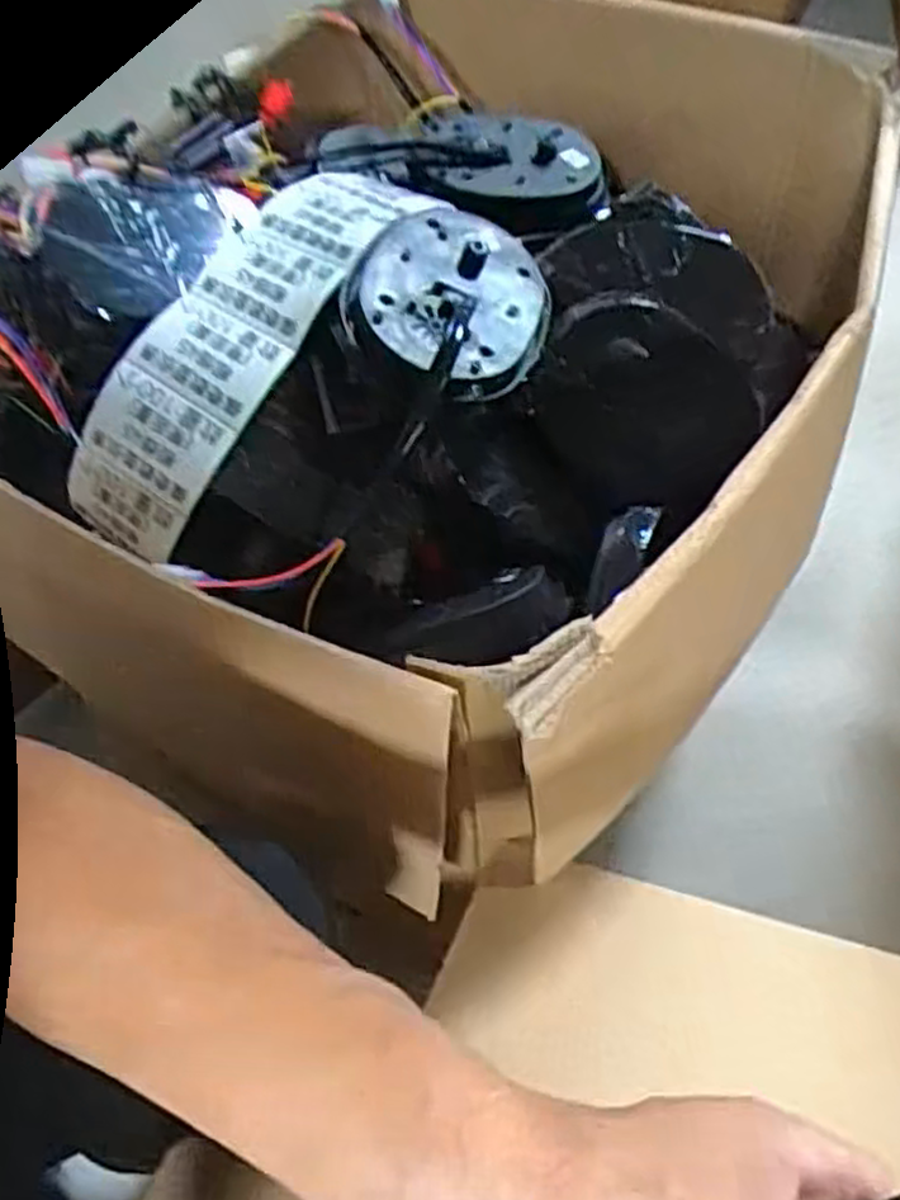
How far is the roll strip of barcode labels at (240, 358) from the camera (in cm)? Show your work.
Opposite edges: (366, 178), (94, 528)
Actual span ≈ 28.3 cm
Apparent span = √((366 − 94)² + (528 − 178)²) = 443 px
Focal length ≈ 940 px
Distance from the camera = focal length × actual span ÷ apparent span = 940 × 28.3 ÷ 443 = 60.0 cm
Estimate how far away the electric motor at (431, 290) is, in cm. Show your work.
Opposite edges: (363, 255), (543, 349)
Actual span ≈ 12.5 cm
Apparent span = √((543 − 363)² + (349 − 255)²) = 203 px
Distance from the camera = focal length × actual span ÷ apparent span = 940 × 12.5 ÷ 203 = 57.9 cm
